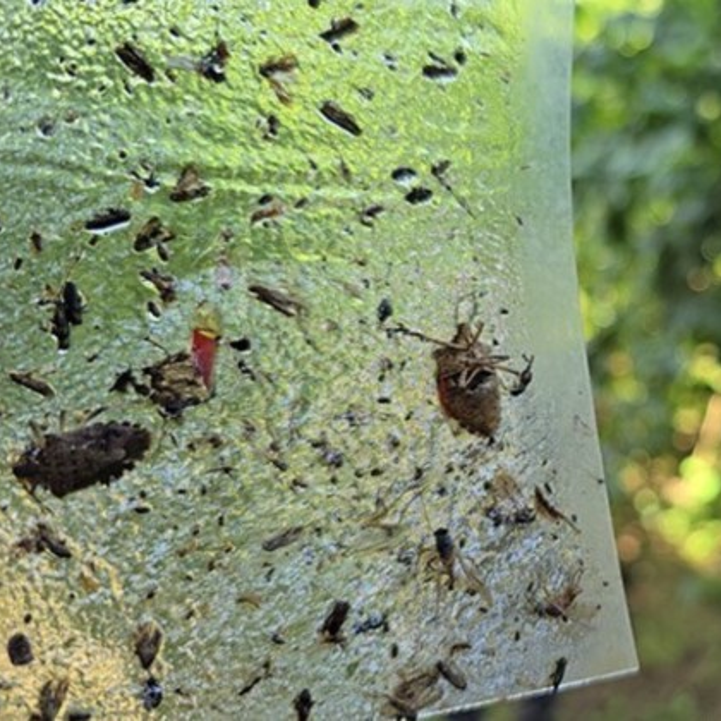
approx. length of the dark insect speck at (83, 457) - 1.5cm
